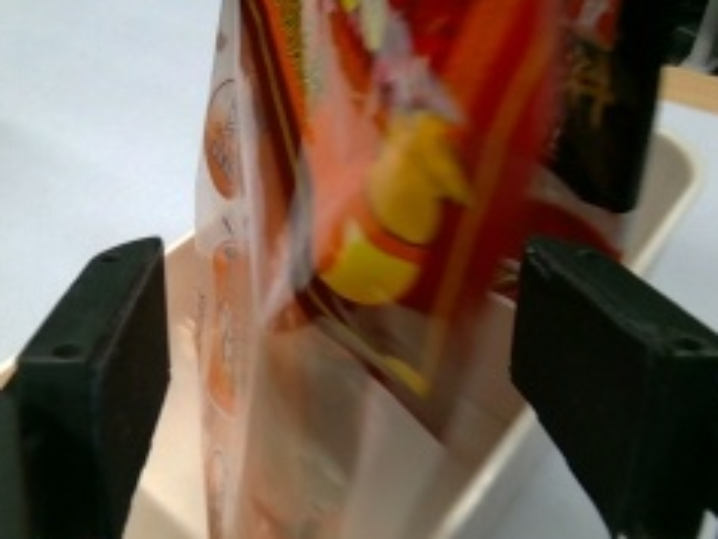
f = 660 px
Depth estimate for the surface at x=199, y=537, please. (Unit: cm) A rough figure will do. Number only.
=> 21
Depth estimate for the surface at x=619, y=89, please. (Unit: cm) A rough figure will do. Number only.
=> 15
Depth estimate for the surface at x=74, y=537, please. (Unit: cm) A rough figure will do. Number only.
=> 7
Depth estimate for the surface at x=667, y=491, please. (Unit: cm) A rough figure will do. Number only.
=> 8
